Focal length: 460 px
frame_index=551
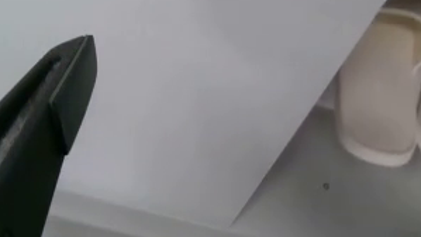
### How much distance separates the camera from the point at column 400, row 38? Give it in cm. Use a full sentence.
The estimated depth of the point at column 400, row 38 from the camera is 39.2 centimeters.

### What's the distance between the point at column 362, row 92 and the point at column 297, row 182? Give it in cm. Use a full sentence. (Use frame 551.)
The distance of the point at column 362, row 92 from the point at column 297, row 182 is about 21.6 centimeters.

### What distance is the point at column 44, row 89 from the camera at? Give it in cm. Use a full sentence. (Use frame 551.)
Measured from the camera, the point at column 44, row 89 is 10.2 centimeters away.

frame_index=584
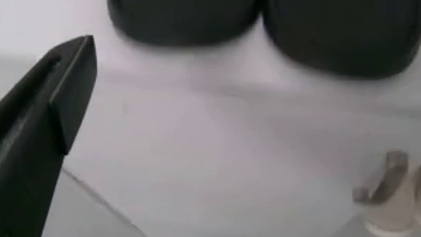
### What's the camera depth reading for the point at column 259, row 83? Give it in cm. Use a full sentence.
The range from the camera to the point at column 259, row 83 is 25.0 centimeters.

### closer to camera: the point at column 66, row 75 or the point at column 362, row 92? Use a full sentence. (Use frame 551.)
From the camera's viewpoint, the closer of the point at column 66, row 75 and the point at column 362, row 92 is the point at column 66, row 75.

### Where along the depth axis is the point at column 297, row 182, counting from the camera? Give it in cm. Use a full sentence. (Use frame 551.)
From where the picture was taken, the point at column 297, row 182 is about 56.0 centimeters away.

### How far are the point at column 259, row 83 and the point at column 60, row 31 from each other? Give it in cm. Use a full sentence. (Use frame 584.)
The distance of the point at column 259, row 83 from the point at column 60, row 31 is about 12.4 centimeters.

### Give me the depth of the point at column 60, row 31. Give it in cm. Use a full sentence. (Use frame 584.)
Relative to the camera, the point at column 60, row 31 sits at a depth of 27.5 centimeters.

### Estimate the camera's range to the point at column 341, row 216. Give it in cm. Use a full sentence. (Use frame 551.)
The point at column 341, row 216 appears at a camera distance of 54.6 centimeters.

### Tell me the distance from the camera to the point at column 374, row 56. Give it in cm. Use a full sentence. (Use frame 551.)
Along the camera's viewing axis, the point at column 374, row 56 is 38.2 centimeters out.

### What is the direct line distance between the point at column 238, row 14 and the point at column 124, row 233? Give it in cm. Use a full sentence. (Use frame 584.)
From the point at column 238, row 14 to the point at column 124, row 233 it is 76.7 centimeters.

